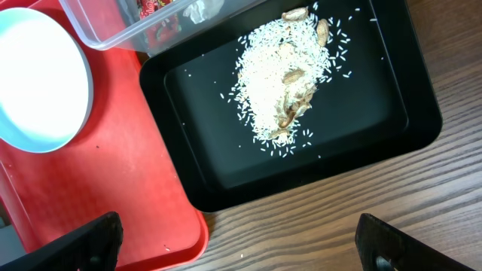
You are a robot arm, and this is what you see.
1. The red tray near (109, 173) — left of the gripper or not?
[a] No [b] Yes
b
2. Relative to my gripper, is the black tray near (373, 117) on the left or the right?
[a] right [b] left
a
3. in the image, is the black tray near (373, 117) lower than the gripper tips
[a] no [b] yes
a
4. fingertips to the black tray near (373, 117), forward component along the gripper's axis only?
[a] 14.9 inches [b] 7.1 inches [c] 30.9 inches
b
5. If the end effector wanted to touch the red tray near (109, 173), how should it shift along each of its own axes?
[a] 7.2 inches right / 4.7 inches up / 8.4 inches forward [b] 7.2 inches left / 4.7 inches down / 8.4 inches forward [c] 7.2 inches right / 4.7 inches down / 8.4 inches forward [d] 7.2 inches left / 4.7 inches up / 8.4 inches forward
b
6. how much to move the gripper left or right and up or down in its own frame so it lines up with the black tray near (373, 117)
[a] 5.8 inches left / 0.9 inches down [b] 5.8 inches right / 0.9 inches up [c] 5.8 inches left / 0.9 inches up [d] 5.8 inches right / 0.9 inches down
d
